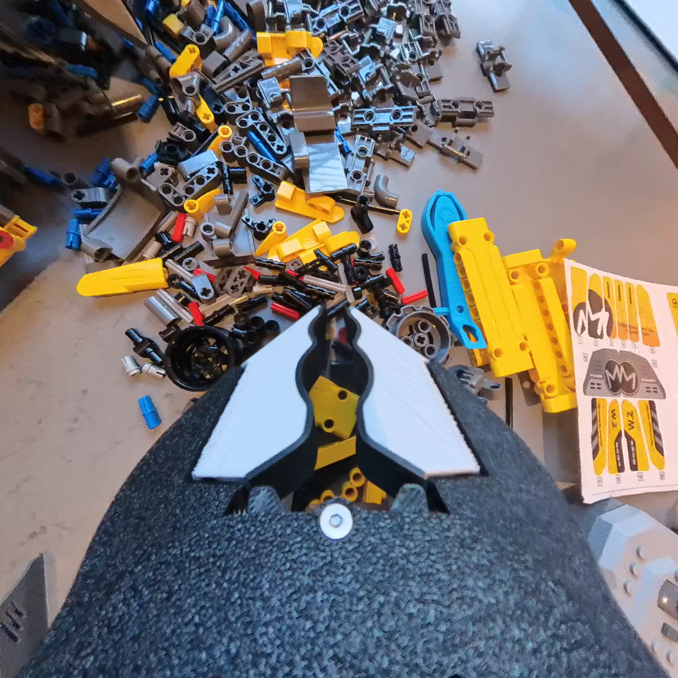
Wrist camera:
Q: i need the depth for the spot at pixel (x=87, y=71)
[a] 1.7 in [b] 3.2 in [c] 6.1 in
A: [c] 6.1 in
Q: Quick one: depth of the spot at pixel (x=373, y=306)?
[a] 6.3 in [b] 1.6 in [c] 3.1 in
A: [a] 6.3 in
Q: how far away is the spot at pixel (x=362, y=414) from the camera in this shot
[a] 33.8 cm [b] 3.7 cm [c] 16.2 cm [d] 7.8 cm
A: [d] 7.8 cm
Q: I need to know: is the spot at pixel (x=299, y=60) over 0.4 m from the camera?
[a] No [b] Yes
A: [a] No
